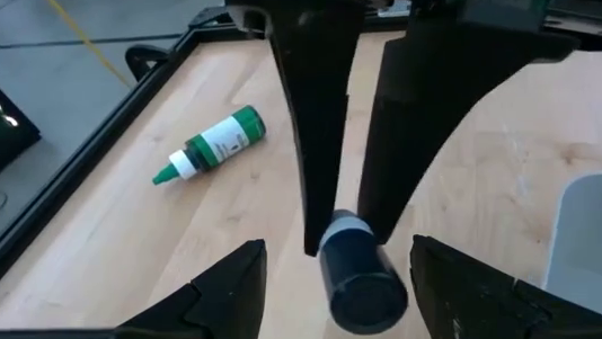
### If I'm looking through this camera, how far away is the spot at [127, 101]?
It's roughly 47.5 cm from the lens.

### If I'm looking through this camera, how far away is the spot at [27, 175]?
It's roughly 194.4 cm from the lens.

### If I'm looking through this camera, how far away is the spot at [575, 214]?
It's roughly 20.0 cm from the lens.

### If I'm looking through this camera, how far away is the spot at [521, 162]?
It's roughly 29.3 cm from the lens.

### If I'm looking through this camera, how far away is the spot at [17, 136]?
It's roughly 211.6 cm from the lens.

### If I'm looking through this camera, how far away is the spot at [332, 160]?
It's roughly 10.4 cm from the lens.

